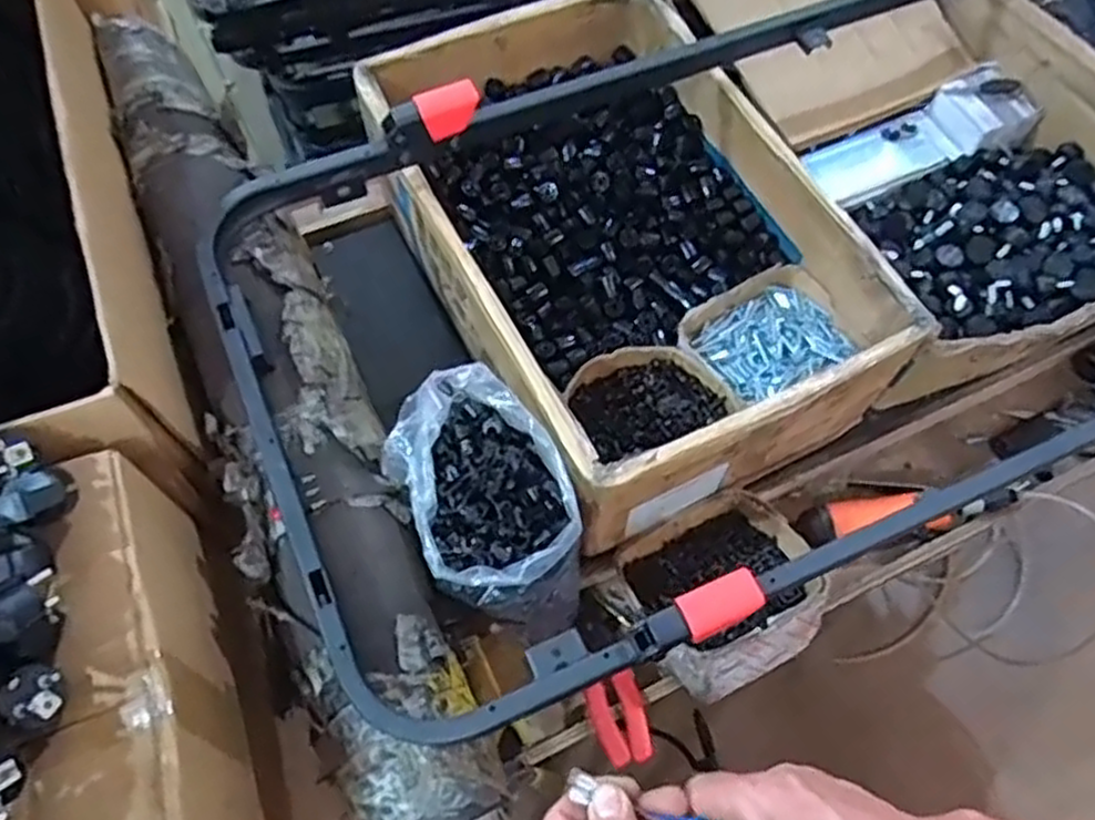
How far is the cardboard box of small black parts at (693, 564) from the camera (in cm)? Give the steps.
Opposite edges: (620, 614), (777, 511)
Real size ≈ 17.0 cm
Size in pixels = √((777 - 620)² + (614 - 511)²) = 188 px
Focal length ≈ 830 px
Distance = focal length · real size / size in pixels = 830 · 17.0 / 188 = 75.1 cm
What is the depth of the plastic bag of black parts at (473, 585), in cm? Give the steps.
Opposite edges: (430, 374), (553, 636)
Real size ≈ 24.7 cm
Size in pixels = √((553 - 430)² + (636 - 374)²) = 289 px
Distance = focal length · real size / size in pixels = 830 · 24.7 / 289 = 70.9 cm
